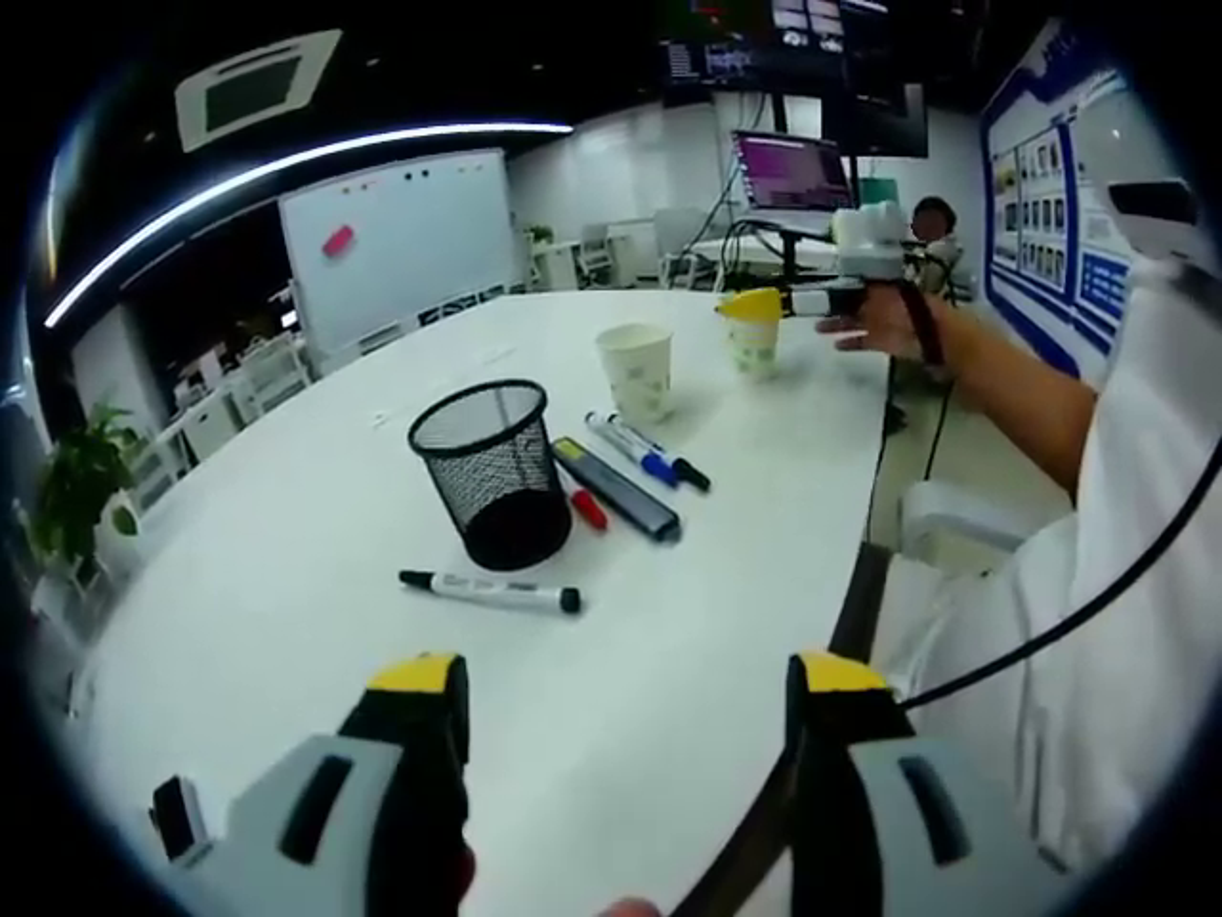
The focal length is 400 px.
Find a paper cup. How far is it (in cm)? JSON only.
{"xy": [634, 352], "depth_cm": 33.3}
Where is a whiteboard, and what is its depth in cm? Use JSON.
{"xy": [426, 218], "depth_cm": 109.2}
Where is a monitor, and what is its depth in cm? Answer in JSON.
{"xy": [791, 172], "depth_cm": 69.6}
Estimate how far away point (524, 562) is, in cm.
25.2
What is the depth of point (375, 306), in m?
1.07
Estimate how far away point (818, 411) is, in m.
0.37
